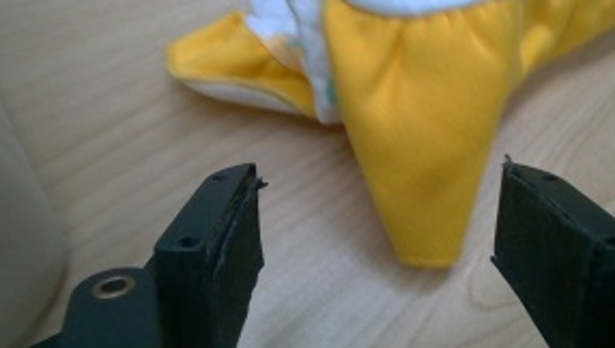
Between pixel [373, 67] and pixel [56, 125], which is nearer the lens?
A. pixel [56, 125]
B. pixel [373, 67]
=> B. pixel [373, 67]
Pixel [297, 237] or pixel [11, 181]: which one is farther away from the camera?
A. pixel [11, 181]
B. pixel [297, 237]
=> B. pixel [297, 237]
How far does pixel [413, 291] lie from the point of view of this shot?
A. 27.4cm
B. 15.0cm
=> B. 15.0cm
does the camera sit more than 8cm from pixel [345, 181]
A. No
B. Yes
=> B. Yes
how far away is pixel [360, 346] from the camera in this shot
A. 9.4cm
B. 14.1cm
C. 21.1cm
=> B. 14.1cm
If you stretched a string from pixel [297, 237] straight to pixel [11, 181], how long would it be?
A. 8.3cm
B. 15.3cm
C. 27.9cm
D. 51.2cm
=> A. 8.3cm
